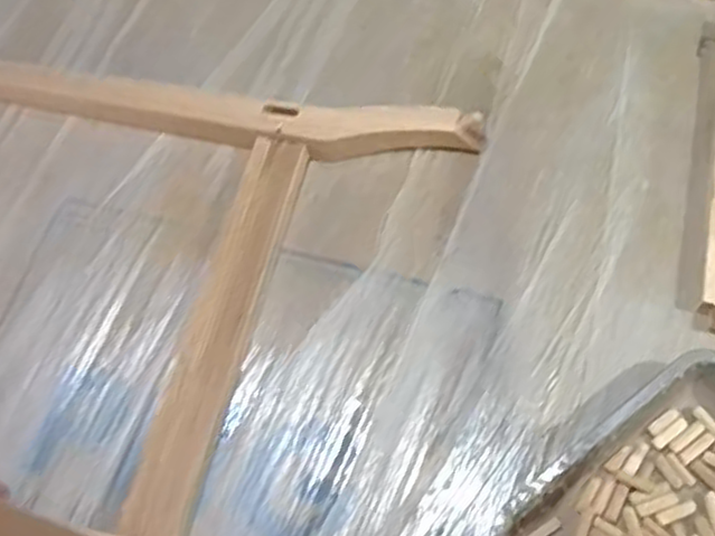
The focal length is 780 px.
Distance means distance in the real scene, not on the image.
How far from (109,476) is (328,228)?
329mm

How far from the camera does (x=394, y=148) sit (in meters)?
0.876

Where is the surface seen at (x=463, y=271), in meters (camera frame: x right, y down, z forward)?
(0.115, 0.006, 0.807)

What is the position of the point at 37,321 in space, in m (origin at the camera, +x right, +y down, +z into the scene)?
(-0.323, 0.060, 0.842)

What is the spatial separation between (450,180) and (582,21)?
0.278 metres

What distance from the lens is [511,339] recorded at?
76.6 centimetres

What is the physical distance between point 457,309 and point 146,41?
1.736 ft

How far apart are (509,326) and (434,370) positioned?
0.294ft

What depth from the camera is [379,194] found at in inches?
33.76

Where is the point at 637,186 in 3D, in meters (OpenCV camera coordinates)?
(0.305, -0.087, 0.818)

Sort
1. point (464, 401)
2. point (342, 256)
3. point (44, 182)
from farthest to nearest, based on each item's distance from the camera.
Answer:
point (44, 182)
point (342, 256)
point (464, 401)

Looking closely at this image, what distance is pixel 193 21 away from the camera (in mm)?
1015

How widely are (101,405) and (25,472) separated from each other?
0.092m

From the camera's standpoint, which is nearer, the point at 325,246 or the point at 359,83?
the point at 325,246

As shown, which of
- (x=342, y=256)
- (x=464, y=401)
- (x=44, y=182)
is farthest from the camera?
(x=44, y=182)

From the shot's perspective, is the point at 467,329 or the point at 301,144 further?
the point at 301,144

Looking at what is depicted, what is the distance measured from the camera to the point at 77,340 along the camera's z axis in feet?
2.722

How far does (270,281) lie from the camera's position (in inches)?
32.51

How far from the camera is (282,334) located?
2.619 feet

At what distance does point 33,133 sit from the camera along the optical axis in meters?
0.961

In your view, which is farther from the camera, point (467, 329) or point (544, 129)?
point (544, 129)

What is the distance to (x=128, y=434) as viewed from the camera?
2.529ft

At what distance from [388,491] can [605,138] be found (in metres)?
0.454
